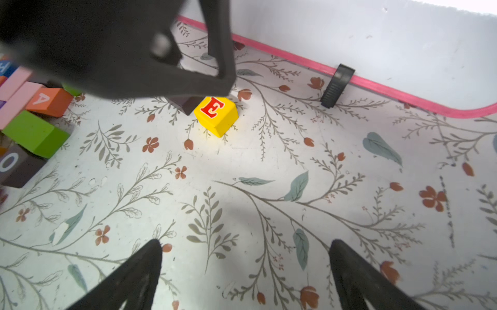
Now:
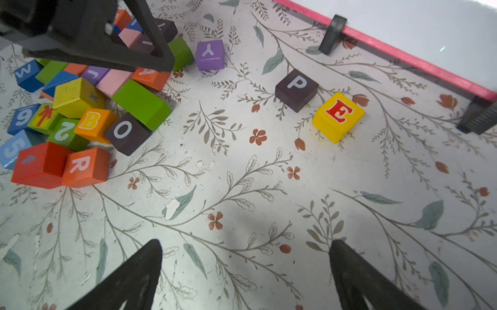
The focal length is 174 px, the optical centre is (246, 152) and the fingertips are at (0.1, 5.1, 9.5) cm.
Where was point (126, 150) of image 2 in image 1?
[14, 182]
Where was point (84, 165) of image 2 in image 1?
out of view
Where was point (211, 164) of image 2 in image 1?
[103, 180]
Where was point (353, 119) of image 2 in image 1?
[223, 112]
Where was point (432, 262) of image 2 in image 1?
[296, 229]
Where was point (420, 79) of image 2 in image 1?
[296, 67]
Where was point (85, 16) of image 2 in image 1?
out of view
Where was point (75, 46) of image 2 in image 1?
out of view
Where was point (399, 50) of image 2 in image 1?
[271, 47]
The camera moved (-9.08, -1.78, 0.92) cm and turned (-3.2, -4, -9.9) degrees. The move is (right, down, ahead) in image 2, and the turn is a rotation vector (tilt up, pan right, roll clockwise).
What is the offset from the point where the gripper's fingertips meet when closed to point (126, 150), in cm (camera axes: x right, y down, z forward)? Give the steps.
Match in image 1: (14, 182)
Lens distortion: small
Corrected for the turn = (14, 182) rotated by (3.2, 4, 9.9) degrees = (45, 134)
Parallax in x = 45 − 126 = -81 px
Pixels from centre = 45 − 246 = -201 px
Depth = (focal length × move right − pixels from centre × move ahead) ÷ parallax = (174 × (-9.08) − (-201) × 0.92) ÷ (-81) = (-1579.92 − (-184.92)) ÷ (-81) = -1395 ÷ (-81) = 17.2 cm
Right of the camera = (x − centre x) × depth ÷ focal length = (126 − 246) × 17.2 ÷ 174 = -11.9 cm
Down from the camera = (y − centre y) × depth ÷ focal length = (150 − 152) × 17.2 ÷ 174 = -0.2 cm
From the fingertips = (right, down, depth) − fingertips = (-11.9, -0.2, 17.2) − (0.1, 5.1, 9.5) = (-12.0, -5.3, 7.7) cm
Between the fingers? no
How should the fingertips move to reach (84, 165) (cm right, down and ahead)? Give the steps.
Match in image 1: out of view, so can't triangulate
Estimated depth ≈ 16.1 cm
Right of the camera = (x − centre x) × depth ÷ focal length = (84 − 246) × 16.1 ÷ 174 = -15.0 cm
Down from the camera = (y − centre y) × depth ÷ focal length = (165 − 152) × 16.1 ÷ 174 = 1.2 cm
From the fingertips = (right, down, depth) − fingertips = (-15.0, 1.2, 16.1) − (0.1, 5.1, 9.5) = (-15.1, -3.9, 6.6) cm
Between the fingers? no
